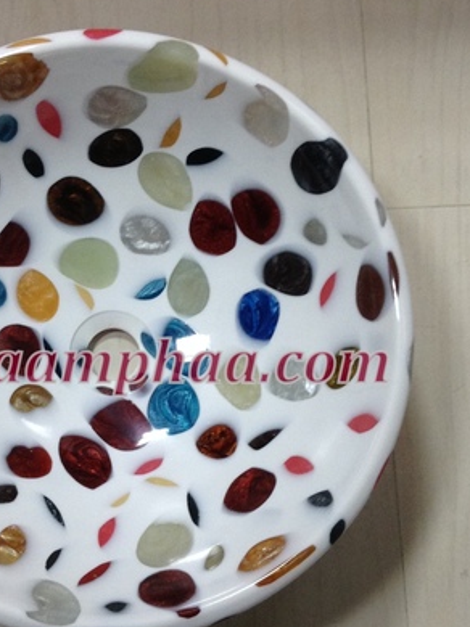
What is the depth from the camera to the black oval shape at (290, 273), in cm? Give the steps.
Edges: (262, 273), (313, 273)
True size across the line of sight ≈ 3.7 cm
Size in the image = 313 - 262 = 51 px
Focal length ≈ 1020 px
Depth = focal length × true size / size in the image = 1020 × 3.7 / 51 = 74.0 cm
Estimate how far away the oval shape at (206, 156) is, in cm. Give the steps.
Edges: (185, 162), (222, 151)
True size across the line of sight ≈ 2.8 cm
Size in the image = √((222 - 185)² + (162 - 151)²) = 39 px
Depth = focal length × true size / size in the image = 1020 × 2.8 / 39 = 73.2 cm
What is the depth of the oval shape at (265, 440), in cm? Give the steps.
Edges: (252, 449), (282, 428)
True size across the line of sight ≈ 2.7 cm
Size in the image = √((282 - 252)² + (449 - 428)²) = 37 px
Depth = focal length × true size / size in the image = 1020 × 2.7 / 37 = 74.4 cm
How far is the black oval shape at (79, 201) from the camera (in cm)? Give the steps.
Edges: (46, 201), (104, 201)
True size across the line of sight ≈ 4.4 cm
Size in the image = 104 - 46 = 58 px
Depth = focal length × true size / size in the image = 1020 × 4.4 / 58 = 77.4 cm
